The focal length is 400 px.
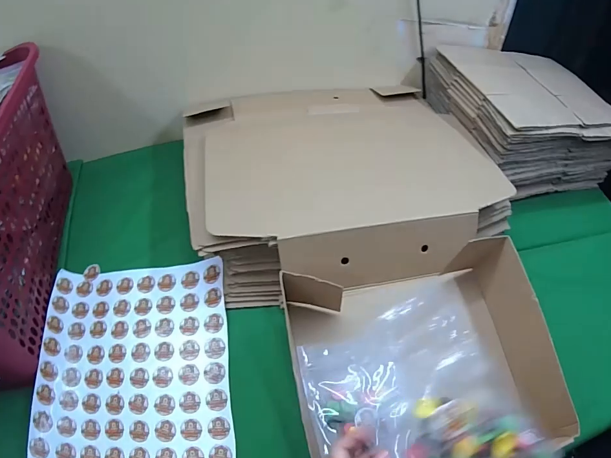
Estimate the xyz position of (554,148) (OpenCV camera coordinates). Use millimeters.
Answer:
(483, -173, 661)

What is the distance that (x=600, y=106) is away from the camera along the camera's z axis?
682 millimetres

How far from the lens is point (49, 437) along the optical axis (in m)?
0.410

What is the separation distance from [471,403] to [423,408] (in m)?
0.046

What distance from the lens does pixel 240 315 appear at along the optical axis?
1.811 ft

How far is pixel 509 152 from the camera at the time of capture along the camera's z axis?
2.078 ft

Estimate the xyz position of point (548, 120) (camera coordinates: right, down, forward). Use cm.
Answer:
(44.3, -21.7, 62.0)

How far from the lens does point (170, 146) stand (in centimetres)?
78.7

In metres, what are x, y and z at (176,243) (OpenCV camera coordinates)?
(-0.218, 0.021, 0.648)

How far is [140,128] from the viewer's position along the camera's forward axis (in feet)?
2.552

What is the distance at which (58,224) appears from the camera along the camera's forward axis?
62.1 centimetres

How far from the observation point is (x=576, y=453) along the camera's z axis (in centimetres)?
94.7

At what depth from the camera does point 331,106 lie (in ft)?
2.488

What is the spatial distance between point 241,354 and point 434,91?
2.263ft
